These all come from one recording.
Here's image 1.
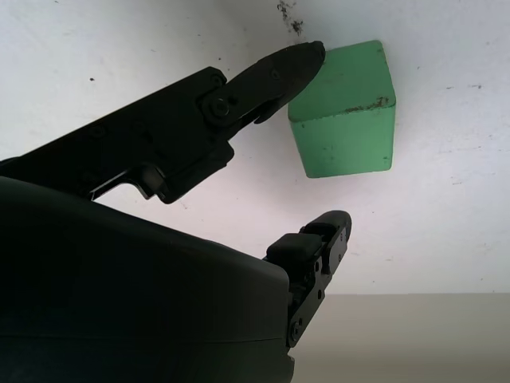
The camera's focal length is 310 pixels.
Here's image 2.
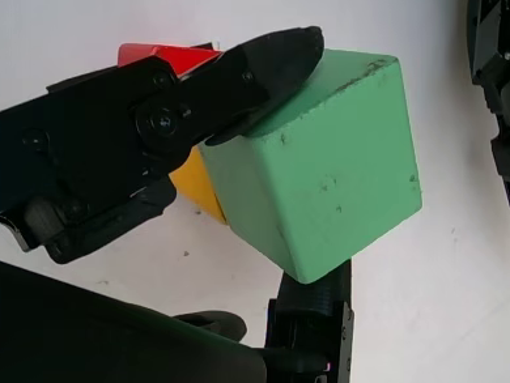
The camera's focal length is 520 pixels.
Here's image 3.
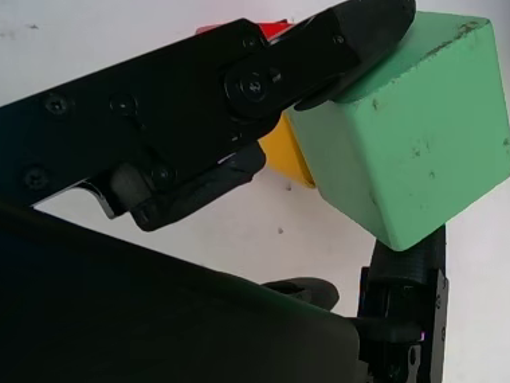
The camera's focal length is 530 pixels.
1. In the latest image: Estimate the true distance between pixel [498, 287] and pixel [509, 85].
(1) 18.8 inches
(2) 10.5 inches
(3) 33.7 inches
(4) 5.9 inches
(4) 5.9 inches
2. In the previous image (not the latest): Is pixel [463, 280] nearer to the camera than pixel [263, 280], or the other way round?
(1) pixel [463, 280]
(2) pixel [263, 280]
(2) pixel [263, 280]
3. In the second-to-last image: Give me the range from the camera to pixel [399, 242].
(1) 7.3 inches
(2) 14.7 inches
(2) 14.7 inches
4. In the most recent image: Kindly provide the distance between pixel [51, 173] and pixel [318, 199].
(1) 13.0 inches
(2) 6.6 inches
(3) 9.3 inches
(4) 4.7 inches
(3) 9.3 inches
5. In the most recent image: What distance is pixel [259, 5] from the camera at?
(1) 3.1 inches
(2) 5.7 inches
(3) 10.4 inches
(3) 10.4 inches
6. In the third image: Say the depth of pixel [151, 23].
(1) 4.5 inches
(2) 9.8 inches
(2) 9.8 inches
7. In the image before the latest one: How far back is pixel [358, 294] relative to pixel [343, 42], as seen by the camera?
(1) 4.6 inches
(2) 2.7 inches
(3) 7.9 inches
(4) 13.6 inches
(2) 2.7 inches
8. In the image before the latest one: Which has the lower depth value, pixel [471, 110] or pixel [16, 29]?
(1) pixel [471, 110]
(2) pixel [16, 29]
(2) pixel [16, 29]
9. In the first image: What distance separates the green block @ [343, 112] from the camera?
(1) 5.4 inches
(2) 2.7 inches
(1) 5.4 inches
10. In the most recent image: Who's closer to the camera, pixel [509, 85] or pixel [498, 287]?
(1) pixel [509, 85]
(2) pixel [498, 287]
(1) pixel [509, 85]
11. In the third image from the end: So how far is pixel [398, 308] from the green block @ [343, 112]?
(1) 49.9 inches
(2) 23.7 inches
(2) 23.7 inches
